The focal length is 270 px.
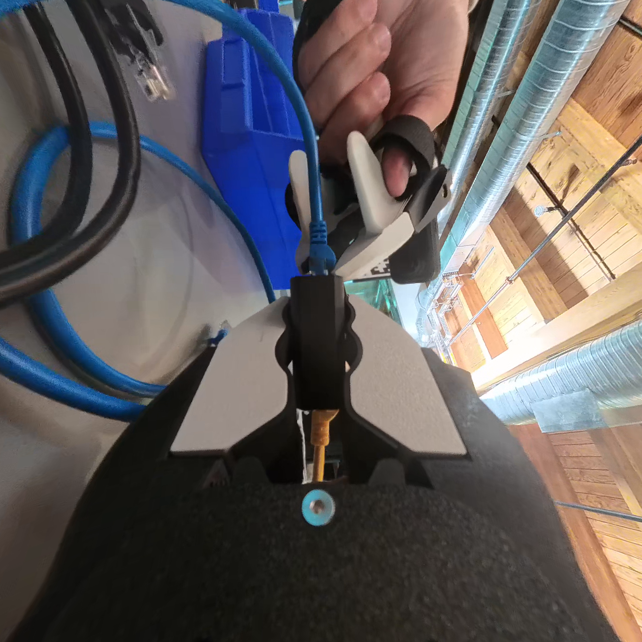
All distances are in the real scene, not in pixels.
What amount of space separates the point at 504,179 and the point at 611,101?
0.867 meters

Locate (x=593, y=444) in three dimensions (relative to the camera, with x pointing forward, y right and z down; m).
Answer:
(2.921, 2.953, 1.343)

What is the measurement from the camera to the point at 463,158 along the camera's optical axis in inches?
136.61

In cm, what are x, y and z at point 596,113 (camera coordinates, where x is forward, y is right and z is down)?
(246.2, 251.4, -189.9)

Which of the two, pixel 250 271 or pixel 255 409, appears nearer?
pixel 255 409

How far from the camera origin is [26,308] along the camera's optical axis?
8.3cm

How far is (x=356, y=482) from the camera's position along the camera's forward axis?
0.111 metres

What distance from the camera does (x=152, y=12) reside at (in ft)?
0.630

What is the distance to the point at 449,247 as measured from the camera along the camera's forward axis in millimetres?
4200

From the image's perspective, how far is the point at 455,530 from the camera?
0.047 metres

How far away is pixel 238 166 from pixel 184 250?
120 mm

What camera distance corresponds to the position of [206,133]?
246mm

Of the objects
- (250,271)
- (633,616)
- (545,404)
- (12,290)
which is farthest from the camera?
(633,616)

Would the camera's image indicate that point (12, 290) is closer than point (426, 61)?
Yes

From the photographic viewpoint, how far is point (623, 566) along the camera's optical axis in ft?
9.152

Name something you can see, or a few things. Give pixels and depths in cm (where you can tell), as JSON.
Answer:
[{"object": "blue plastic bin", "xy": [250, 139], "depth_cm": 23.1}, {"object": "yellow cord", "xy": [319, 439]}, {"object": "small black switch", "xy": [318, 347], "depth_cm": 10.2}, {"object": "loose black plug", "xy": [149, 69], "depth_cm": 9.5}]

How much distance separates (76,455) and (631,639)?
204.81 inches

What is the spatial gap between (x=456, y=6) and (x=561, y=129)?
141.99 inches
